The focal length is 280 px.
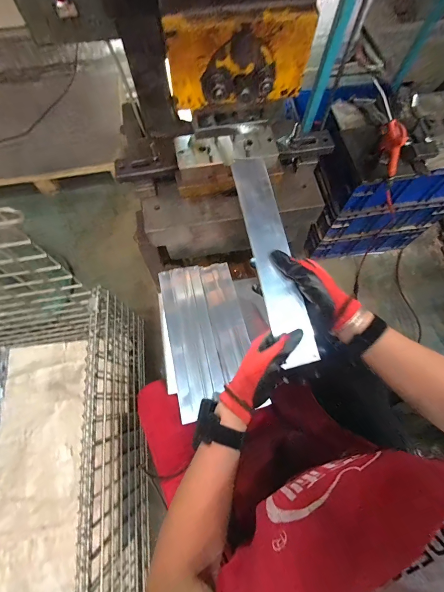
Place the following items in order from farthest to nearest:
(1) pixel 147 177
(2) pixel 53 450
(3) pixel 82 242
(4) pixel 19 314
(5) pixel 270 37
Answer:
(3) pixel 82 242 > (2) pixel 53 450 > (4) pixel 19 314 > (1) pixel 147 177 > (5) pixel 270 37

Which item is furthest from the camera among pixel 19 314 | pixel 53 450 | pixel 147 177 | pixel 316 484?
pixel 53 450

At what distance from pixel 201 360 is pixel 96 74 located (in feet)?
3.95

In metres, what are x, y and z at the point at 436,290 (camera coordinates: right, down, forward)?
(0.946, -0.023, 1.232)

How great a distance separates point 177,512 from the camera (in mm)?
308

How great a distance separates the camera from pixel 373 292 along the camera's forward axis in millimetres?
1191

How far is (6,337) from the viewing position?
936mm

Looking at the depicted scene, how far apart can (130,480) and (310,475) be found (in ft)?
2.08

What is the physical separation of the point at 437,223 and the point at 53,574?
1902 millimetres

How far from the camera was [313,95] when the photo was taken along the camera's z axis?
2.922ft

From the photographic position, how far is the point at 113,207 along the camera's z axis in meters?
1.33

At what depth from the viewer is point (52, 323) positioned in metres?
0.88

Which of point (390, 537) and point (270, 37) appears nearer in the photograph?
point (390, 537)

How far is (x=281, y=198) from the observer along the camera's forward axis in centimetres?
57.5

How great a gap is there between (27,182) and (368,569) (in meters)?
1.66

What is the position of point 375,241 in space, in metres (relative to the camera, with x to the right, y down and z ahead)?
(0.654, -0.230, 1.192)

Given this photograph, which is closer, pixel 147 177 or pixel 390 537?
pixel 390 537

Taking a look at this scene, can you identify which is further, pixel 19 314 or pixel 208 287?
pixel 19 314

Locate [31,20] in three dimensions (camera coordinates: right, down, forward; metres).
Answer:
(-0.307, -0.445, 0.452)

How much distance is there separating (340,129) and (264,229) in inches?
27.20

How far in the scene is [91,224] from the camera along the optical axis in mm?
1318

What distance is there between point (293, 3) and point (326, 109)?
2.396 ft

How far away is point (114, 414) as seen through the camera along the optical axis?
72.5cm
